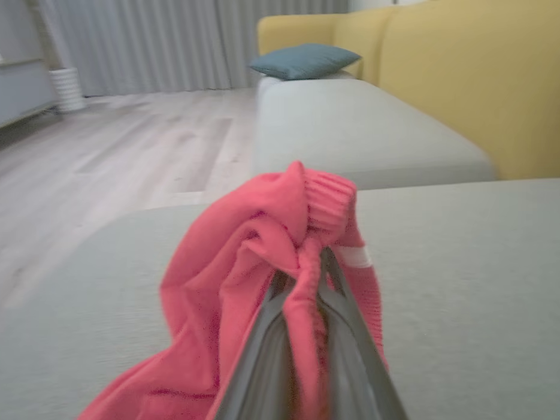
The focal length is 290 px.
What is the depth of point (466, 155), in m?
0.66
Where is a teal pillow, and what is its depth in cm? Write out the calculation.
Location: (311, 60)
Endpoints: (250, 63), (358, 59)
Size in the image = √((358 − 250)² + (63 − 59)²) = 108 px
Real size ≈ 62.6 cm
Depth = focal length × real size / size in the image = 290 × 62.6 / 108 = 168.1 cm
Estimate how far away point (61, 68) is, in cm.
258.4
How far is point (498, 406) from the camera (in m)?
0.19
